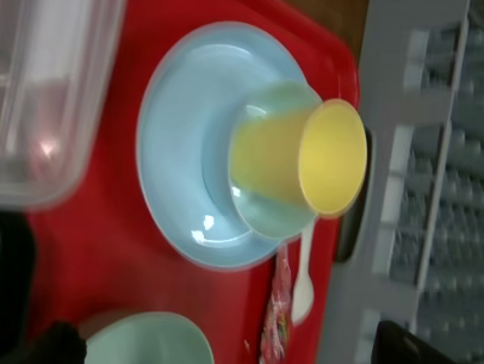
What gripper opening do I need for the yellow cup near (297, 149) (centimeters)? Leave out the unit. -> 6.4
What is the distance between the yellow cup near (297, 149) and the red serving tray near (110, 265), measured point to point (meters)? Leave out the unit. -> 0.145
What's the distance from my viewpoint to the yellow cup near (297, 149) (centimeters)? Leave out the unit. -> 23.2
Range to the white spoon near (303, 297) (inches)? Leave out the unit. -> 15.4
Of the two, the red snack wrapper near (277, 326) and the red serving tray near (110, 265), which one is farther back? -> red snack wrapper
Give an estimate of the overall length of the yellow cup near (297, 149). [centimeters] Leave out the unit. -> 9.5
